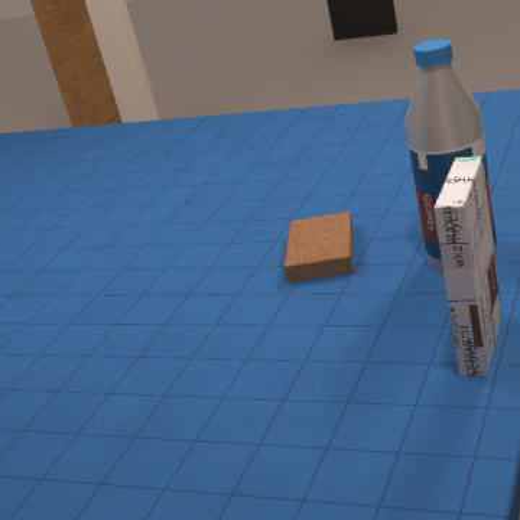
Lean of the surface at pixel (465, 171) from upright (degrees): 90
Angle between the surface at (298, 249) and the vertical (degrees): 90
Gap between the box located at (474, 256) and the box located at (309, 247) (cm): 14.4
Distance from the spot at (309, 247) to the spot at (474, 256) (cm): 26.0
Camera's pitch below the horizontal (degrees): 26
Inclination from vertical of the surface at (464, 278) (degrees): 0
